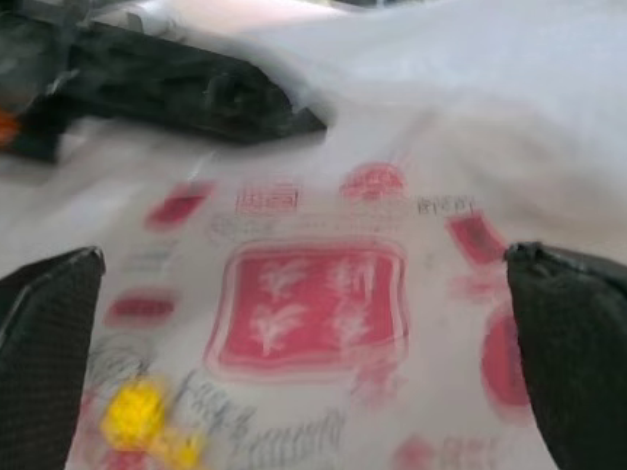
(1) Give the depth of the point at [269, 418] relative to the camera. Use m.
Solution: 0.22 metres.
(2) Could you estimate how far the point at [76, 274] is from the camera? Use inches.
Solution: 3 inches.
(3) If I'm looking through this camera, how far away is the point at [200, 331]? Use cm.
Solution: 24 centimetres.
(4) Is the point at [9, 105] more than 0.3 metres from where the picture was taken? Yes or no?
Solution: No.
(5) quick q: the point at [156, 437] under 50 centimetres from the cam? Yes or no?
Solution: Yes.
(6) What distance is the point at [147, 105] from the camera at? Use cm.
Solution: 14 centimetres.
